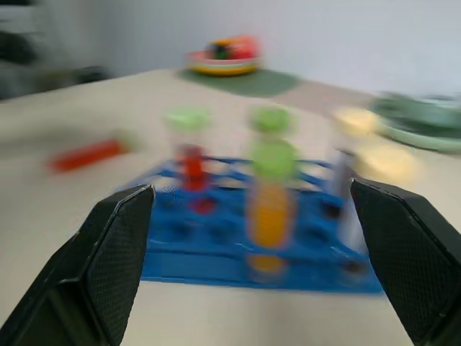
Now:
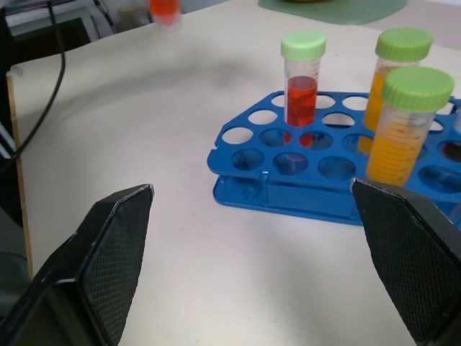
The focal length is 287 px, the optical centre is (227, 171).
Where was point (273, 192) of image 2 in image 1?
[165, 261]
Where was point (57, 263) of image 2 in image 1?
on the gripper
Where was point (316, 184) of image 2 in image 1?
[203, 249]
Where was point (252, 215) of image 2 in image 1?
[148, 286]
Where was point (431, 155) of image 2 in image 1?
[306, 213]
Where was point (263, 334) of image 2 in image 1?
out of view
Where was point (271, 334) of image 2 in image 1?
out of view
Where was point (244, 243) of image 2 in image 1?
[136, 319]
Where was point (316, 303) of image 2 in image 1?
out of view
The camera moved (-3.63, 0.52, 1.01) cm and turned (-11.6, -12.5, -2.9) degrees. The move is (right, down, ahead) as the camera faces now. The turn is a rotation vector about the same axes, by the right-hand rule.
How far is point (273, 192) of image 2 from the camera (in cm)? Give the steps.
In image 1: (165, 261)
Lens distortion: small
With the camera's turn undone = (165, 261) rotated by (11.6, 12.5, 2.9) degrees = (227, 197)
Parallax in x = 227 - 273 = -46 px
Pixels from centre = 227 - 227 = 0 px
Depth = (focal length × move right - pixels from centre × move ahead) / parallax = (287 × (-3.63) - 0 × 1.01) / (-46) = (-1041.81 - 0) / (-46) = -1041.81 / (-46) = 22.6 cm
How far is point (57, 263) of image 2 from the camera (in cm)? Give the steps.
In image 1: it moves with the camera, so can't triangulate
Estimated depth ≈ 5.7 cm
